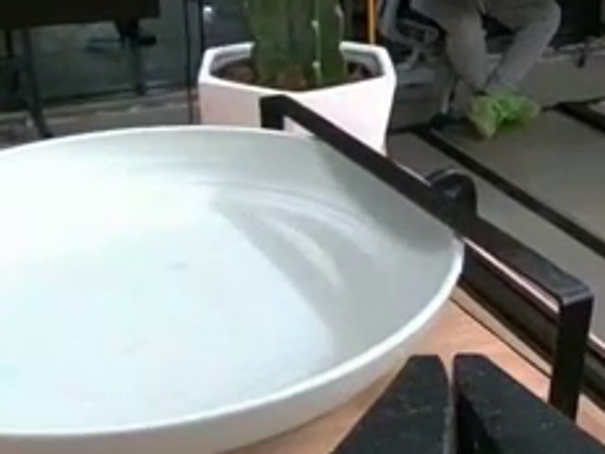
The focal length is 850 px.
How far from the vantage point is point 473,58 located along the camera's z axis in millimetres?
3240

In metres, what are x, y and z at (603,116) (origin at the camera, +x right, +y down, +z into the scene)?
(1.225, -0.449, 3.344)

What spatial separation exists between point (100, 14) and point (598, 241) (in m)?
1.860

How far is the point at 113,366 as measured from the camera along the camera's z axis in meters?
0.241

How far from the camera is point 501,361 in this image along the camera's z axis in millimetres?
239

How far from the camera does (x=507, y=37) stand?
11.060 feet

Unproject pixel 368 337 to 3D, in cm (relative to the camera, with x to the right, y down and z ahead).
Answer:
(1.9, 3.2, 23.9)

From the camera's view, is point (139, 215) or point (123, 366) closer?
point (123, 366)

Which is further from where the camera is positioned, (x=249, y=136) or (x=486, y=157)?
(x=486, y=157)

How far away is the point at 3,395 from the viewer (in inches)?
9.15

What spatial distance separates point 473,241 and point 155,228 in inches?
5.07

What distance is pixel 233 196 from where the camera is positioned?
33.3 centimetres

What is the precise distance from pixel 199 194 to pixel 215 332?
9.4 centimetres

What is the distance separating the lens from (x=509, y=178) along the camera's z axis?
288.3 centimetres

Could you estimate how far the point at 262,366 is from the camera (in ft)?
0.772

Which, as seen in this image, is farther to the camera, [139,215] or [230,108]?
[230,108]

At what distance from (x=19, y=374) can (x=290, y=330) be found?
7.7 cm

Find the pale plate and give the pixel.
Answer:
(123, 298)
